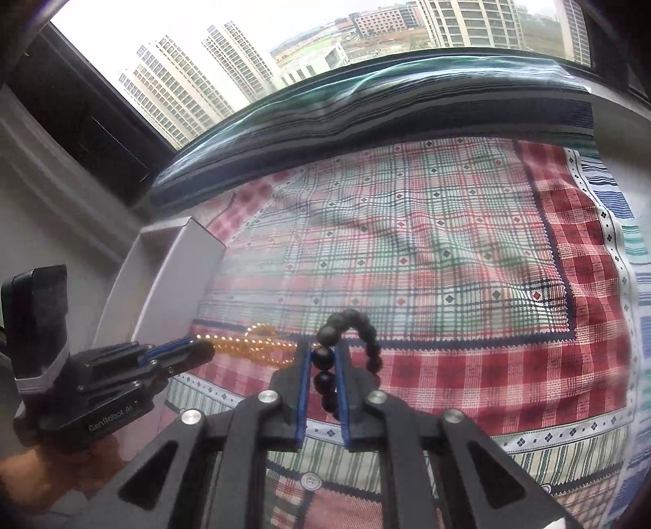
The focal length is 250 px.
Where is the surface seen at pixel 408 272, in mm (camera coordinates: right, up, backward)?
(100, 10, -273)

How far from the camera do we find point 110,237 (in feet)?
2.511

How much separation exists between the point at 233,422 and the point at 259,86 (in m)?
0.682

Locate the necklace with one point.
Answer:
[256,346]

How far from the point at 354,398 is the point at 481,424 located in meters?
0.183

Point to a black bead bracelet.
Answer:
(350, 322)

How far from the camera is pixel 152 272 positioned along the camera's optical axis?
1.914ft

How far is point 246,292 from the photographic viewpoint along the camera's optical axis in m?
0.375

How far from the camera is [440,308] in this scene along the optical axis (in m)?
0.237

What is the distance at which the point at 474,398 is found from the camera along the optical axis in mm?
182

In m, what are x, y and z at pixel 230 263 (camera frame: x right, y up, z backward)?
(-0.162, 0.033, -0.429)

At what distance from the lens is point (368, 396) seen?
7.9cm

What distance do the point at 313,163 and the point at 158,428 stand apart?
578 mm

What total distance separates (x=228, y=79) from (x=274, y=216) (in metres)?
0.439

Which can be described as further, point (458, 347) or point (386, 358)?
point (386, 358)

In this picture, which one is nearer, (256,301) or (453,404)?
(453,404)

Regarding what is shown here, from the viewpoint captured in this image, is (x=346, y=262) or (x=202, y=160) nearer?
(x=346, y=262)

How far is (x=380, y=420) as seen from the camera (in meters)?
0.071

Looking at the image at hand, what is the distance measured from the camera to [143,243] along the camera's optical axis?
546 millimetres
